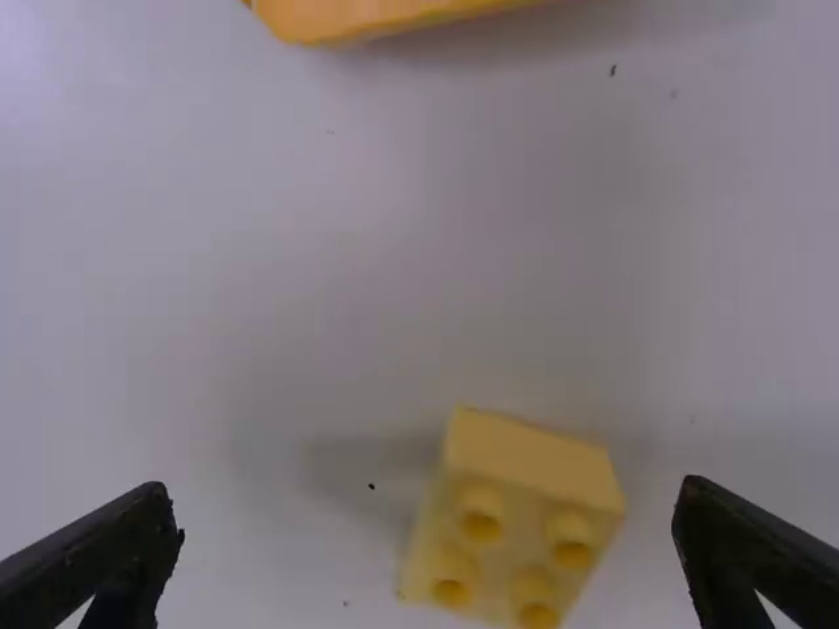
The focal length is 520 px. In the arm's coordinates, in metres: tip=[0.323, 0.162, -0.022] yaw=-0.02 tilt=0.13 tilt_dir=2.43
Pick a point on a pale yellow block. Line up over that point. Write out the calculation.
Pale yellow block: at (514, 523)
Going straight down, the gripper lands at: (424, 509)
Offset right in the image ~ 0.016 m
Offset up in the image ~ 0.001 m
Image right, in the arm's axes = (cos(yaw), sin(yaw)) = (cos(-0.02), sin(-0.02)) = (1.000, -0.020)
Image up, in the arm's axes = (-sin(yaw), cos(yaw)) = (0.020, 1.000)
Move = offset right * image right + offset up * image up = 0.016 * (1.000, -0.020) + 0.001 * (0.020, 1.000) = (0.016, 0.001) m
New position = tip + move = (0.323, 0.162) + (0.016, 0.001) = (0.339, 0.163) m
Length of the move = sqrt(0.016**2 + 0.001**2) = 0.016 m
Lined up to begin with (within 0.02 m)? 0.016 < 0.02, so yes
